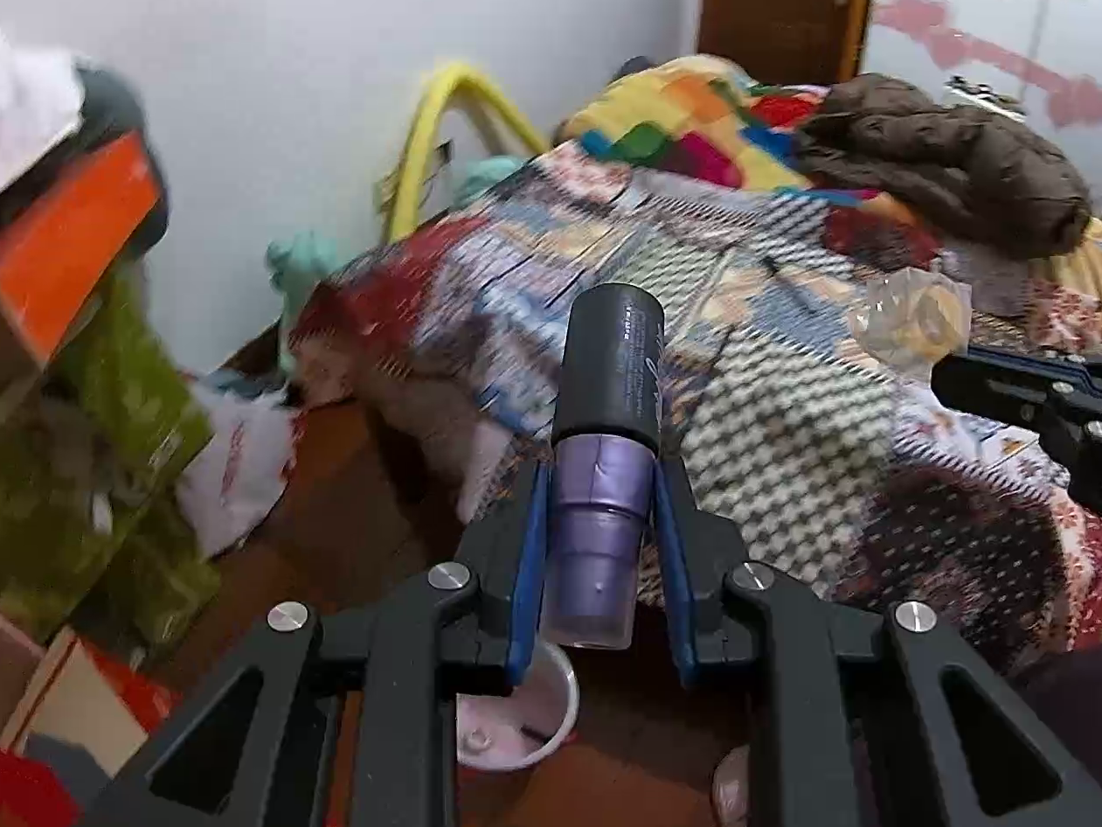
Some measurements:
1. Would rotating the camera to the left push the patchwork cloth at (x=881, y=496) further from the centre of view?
Yes
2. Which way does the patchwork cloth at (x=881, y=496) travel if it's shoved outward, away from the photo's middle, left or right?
Right
